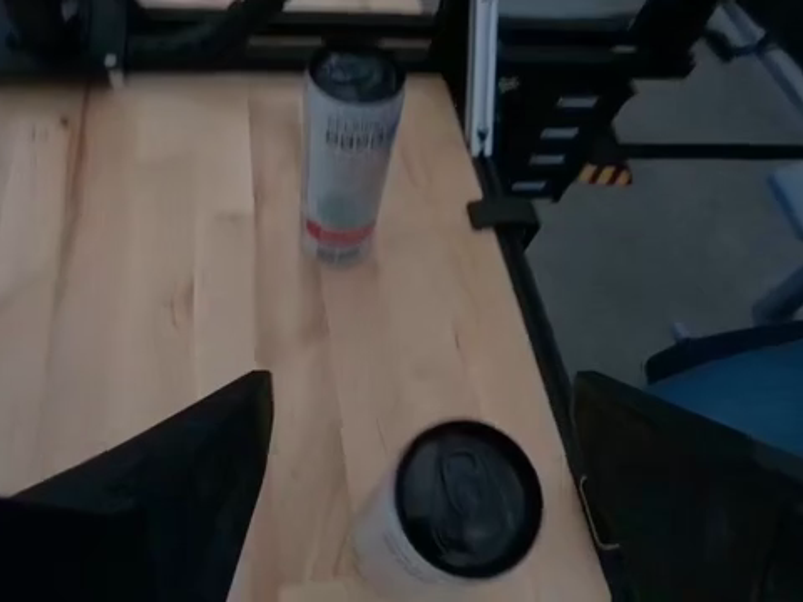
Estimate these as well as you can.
- Tell me the width of the white canned beverage seen at x=353, y=82 in the real world.
- approximately 0.05m
- Range to the can seen at x=447, y=525?
- approximately 0.18m
